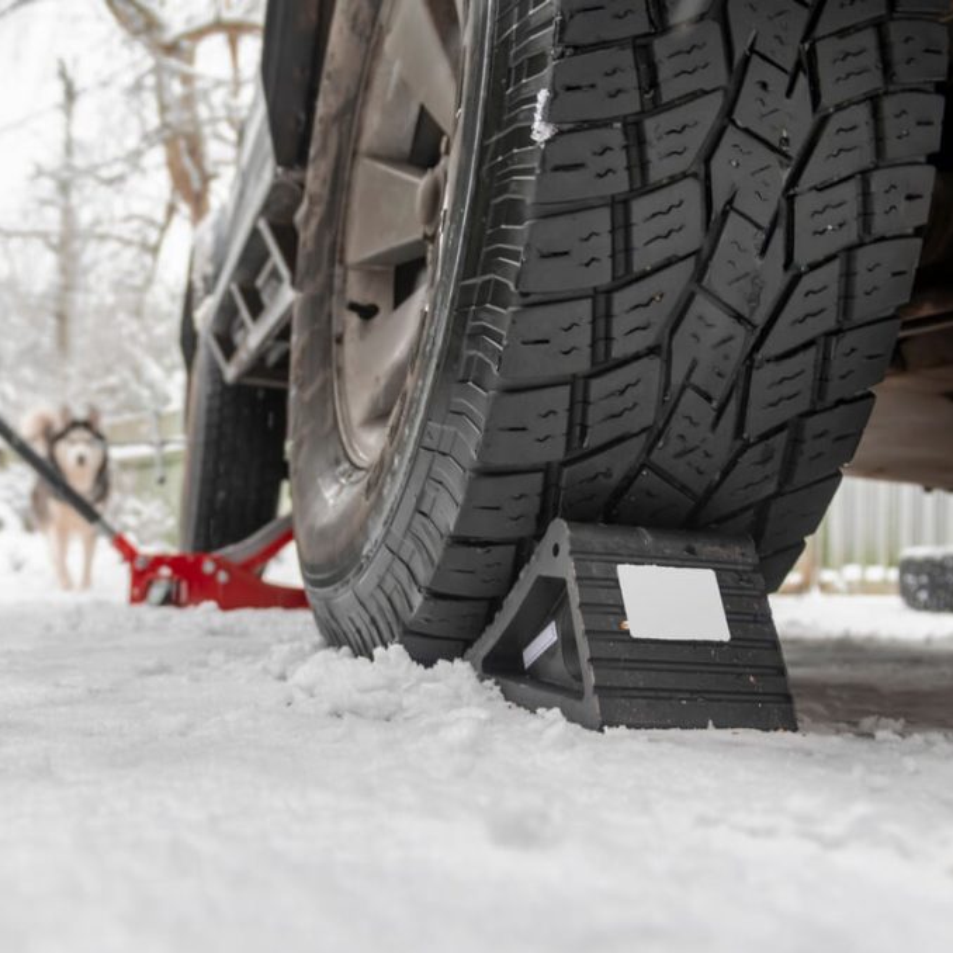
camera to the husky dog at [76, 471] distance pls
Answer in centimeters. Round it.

about 488 cm

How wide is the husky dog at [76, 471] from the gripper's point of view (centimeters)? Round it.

about 29 cm

